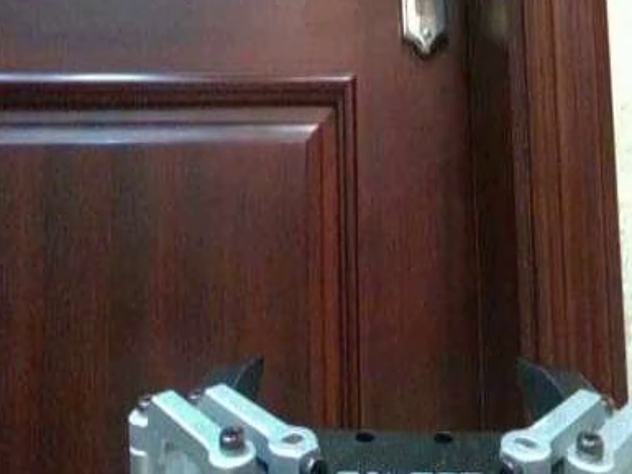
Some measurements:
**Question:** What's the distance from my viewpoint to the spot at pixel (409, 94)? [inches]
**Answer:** 19.6 inches

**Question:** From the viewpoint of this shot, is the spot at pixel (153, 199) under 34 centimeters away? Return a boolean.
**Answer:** False

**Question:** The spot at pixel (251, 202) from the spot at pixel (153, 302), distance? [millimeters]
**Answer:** 109 millimeters

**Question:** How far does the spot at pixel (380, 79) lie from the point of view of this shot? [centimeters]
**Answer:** 49.9 centimeters

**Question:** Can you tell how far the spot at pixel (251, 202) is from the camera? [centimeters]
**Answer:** 49.5 centimeters

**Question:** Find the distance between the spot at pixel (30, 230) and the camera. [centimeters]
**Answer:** 49.1 centimeters

